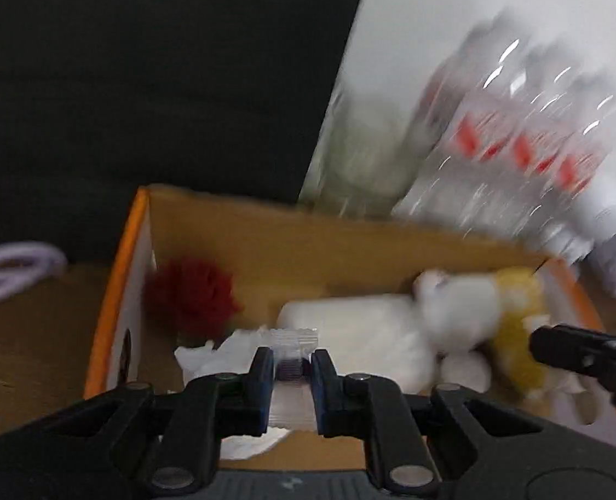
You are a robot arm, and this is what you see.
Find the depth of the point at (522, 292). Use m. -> It's about 0.276 metres away.
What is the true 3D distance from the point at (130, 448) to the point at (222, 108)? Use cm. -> That's roughly 17.8 centimetres.
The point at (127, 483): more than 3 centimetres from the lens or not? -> Yes.
